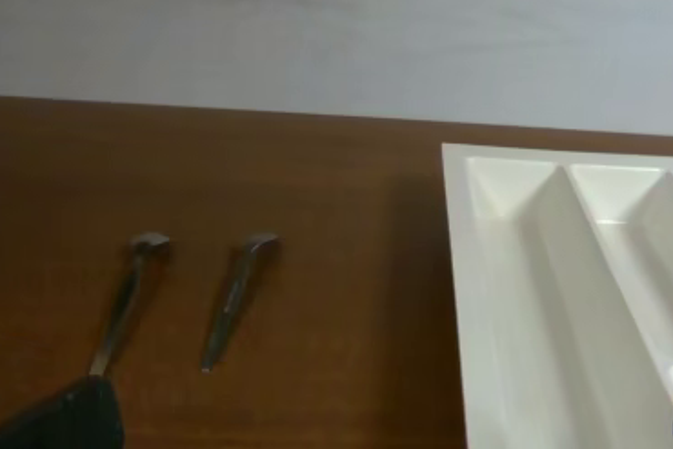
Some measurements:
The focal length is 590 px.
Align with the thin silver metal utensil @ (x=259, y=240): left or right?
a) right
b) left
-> b) left
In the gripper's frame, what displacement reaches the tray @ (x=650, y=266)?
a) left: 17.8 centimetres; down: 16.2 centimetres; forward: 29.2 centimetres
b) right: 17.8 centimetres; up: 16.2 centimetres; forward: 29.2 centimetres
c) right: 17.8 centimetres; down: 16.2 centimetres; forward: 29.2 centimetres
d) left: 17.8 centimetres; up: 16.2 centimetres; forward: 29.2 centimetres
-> c) right: 17.8 centimetres; down: 16.2 centimetres; forward: 29.2 centimetres
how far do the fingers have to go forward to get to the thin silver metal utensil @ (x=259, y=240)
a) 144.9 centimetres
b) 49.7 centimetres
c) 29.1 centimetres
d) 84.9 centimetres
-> c) 29.1 centimetres
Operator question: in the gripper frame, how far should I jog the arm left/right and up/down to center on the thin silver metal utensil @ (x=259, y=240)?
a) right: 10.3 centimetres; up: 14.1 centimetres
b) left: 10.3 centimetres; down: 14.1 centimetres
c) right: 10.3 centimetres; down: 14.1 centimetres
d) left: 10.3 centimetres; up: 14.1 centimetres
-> b) left: 10.3 centimetres; down: 14.1 centimetres
